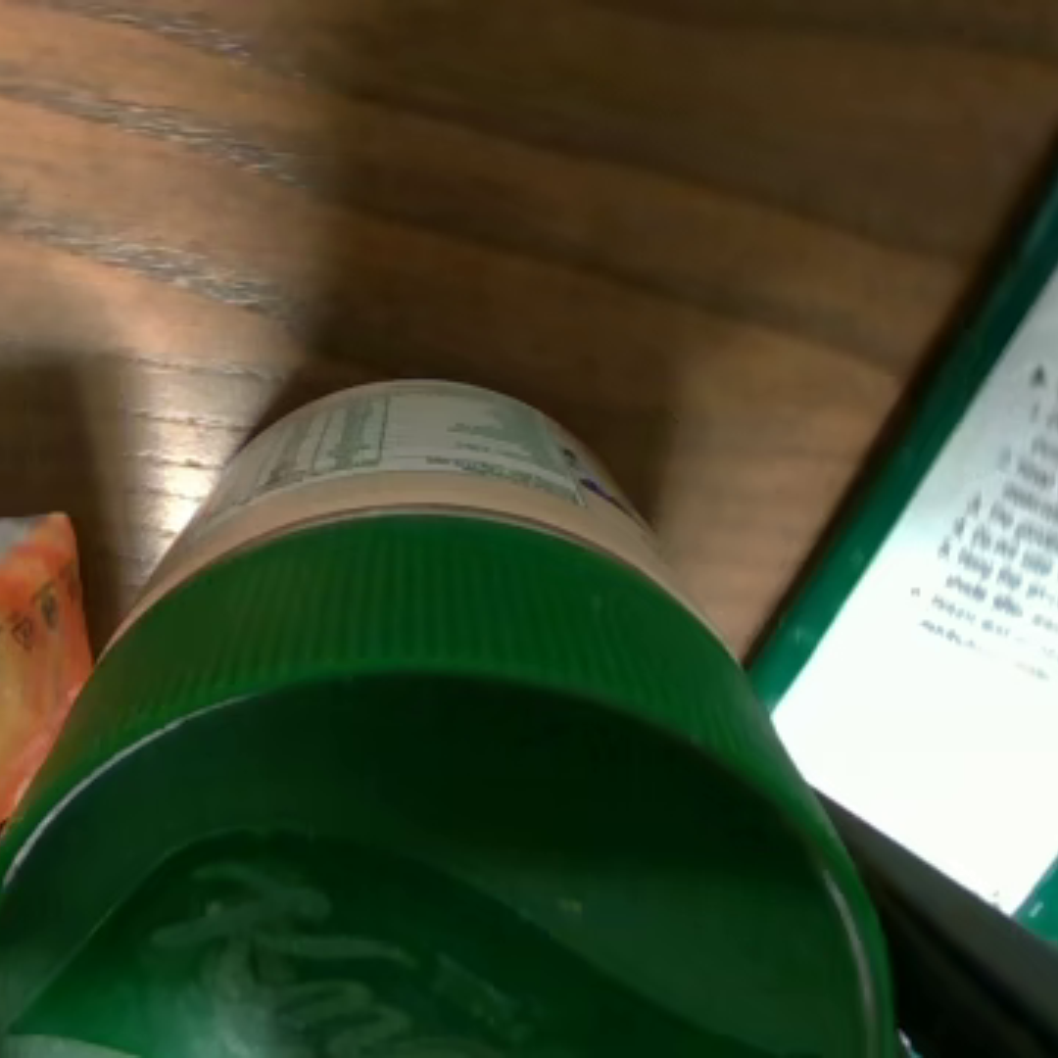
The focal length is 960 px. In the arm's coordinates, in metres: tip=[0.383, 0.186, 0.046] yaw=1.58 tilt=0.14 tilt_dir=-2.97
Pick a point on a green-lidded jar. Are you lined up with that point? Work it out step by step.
Green-lidded jar: pixel (415, 780)
Where the gripper would land: (400, 648)
Offset right in the picture ≈ 0.002 m
Offset up in the picture ≈ 0.028 m, after correcting for the viewing angle (in raw pixels, the point is below the landing spot)
Picture right, in the arm's axes = (cos(yaw), sin(yaw)) = (cos(1.58), sin(1.58)) = (-0.009, 1.000)
Picture up, in the arm's axes = (-sin(yaw), cos(yaw)) = (-1.000, -0.009)
Move = offset right × picture right + offset up × picture up = 0.002 × (-0.009, 1.000) + 0.028 × (-1.000, -0.009) = (-0.028, 0.002) m
Goal = tip + move = (0.383, 0.186) + (-0.028, 0.002) = (0.355, 0.188) m
Distance to move = √((-0.028)² + 0.002²) = 0.028 m
Lined up (within 0.02 m)? 0.028 ≥ 0.02, so no
